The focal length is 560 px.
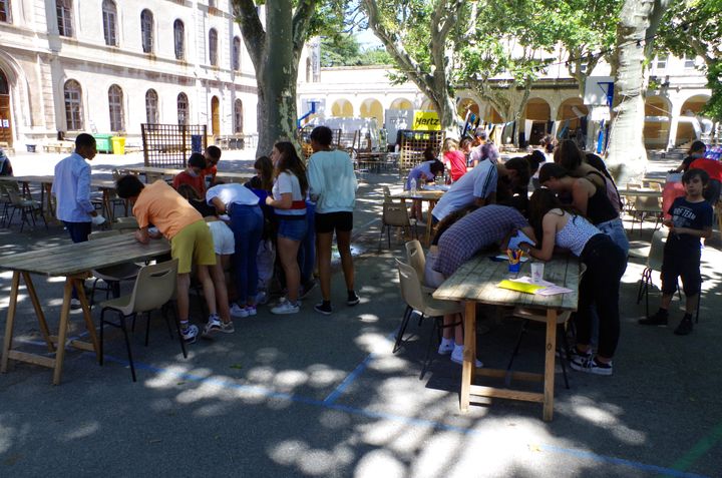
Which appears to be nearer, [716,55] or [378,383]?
[378,383]

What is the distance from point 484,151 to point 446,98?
936 centimetres

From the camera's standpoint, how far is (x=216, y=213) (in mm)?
5359

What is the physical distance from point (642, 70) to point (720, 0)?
299 cm

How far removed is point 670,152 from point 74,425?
41766mm

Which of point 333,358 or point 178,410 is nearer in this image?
point 178,410

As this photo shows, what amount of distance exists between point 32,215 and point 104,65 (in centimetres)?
2318

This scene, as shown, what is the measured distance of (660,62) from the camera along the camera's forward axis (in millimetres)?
40531

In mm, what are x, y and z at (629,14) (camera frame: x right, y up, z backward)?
(5216, 4368, -10836)

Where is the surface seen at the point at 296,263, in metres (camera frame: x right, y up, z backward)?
(-0.62, -0.23, -5.34)

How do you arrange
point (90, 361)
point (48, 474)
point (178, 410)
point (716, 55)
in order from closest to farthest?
point (48, 474)
point (178, 410)
point (90, 361)
point (716, 55)

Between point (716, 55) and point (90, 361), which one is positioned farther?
point (716, 55)

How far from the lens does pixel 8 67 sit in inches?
992

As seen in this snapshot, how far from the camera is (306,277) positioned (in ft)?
20.0

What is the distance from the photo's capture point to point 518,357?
452 cm

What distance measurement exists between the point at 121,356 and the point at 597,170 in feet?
13.8

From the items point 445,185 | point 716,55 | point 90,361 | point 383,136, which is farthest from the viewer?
point 383,136

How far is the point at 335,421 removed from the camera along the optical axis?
3.50 meters

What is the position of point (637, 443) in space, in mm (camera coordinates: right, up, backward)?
(1630, -1207, -3287)

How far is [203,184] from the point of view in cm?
763

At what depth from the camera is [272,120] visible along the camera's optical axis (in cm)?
787

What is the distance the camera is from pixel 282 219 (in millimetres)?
5137

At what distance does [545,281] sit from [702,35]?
23.6 m
